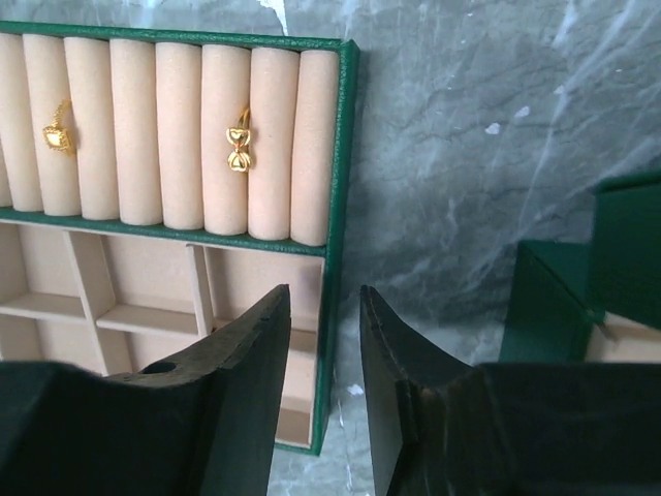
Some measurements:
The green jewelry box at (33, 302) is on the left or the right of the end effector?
Left, judging by the image.

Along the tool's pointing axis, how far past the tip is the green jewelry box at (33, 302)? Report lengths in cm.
About 1.3 cm, forward only.

